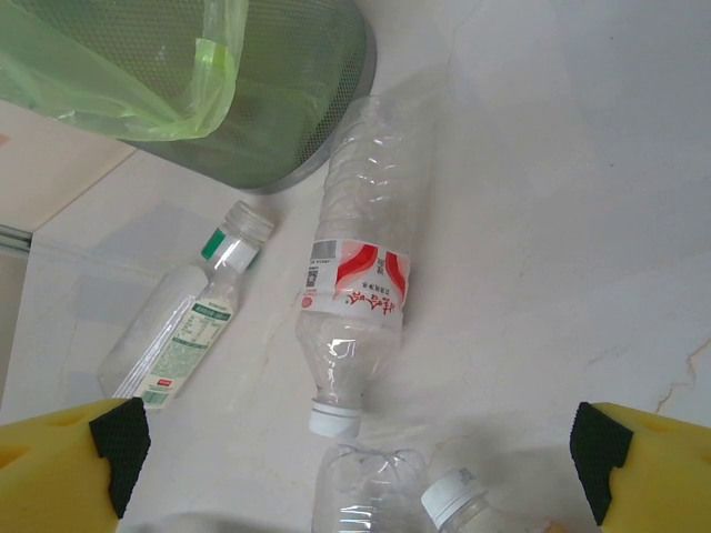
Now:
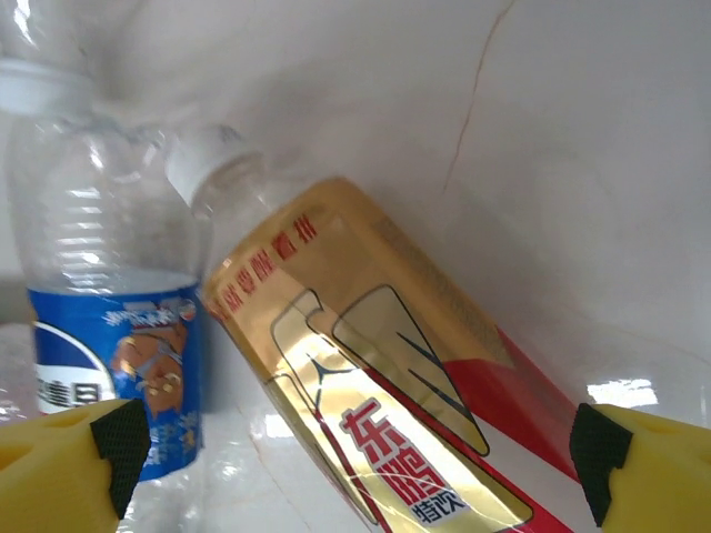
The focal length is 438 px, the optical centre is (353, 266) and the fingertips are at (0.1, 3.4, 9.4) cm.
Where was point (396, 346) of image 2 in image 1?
out of view
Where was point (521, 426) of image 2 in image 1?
out of view
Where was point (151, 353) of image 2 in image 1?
out of view
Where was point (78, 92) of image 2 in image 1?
[355, 421]
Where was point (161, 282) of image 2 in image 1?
out of view
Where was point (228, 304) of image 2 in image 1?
out of view
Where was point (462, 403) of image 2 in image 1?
out of view
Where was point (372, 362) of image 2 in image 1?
out of view
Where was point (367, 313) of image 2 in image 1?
out of view
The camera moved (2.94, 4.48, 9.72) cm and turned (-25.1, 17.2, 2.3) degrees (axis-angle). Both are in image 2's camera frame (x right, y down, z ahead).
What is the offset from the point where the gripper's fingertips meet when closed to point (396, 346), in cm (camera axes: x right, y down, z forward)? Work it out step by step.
In image 1: out of view, so can't triangulate
Depth ≈ 11.6 cm
Right of the camera = (x - centre x) * depth / focal length = (396 - 353) * 11.6 / 438 = 1.1 cm
Down from the camera = (y - centre y) * depth / focal length = (346 - 266) * 11.6 / 438 = 2.1 cm
From the fingertips = (right, down, depth) - fingertips = (1.1, 2.1, 11.6) - (0.1, 3.4, 9.4) = (1.0, -1.3, 2.2) cm
Between the fingers? no
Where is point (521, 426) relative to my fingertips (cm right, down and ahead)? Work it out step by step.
In image 1: out of view, so can't triangulate
Depth ≈ 11.2 cm
Right of the camera = (x - centre x) * depth / focal length = (521 - 353) * 11.2 / 438 = 4.3 cm
Down from the camera = (y - centre y) * depth / focal length = (426 - 266) * 11.2 / 438 = 4.1 cm
From the fingertips = (right, down, depth) - fingertips = (4.3, 4.1, 11.2) - (0.1, 3.4, 9.4) = (4.2, 0.7, 1.8) cm
Between the fingers? maybe
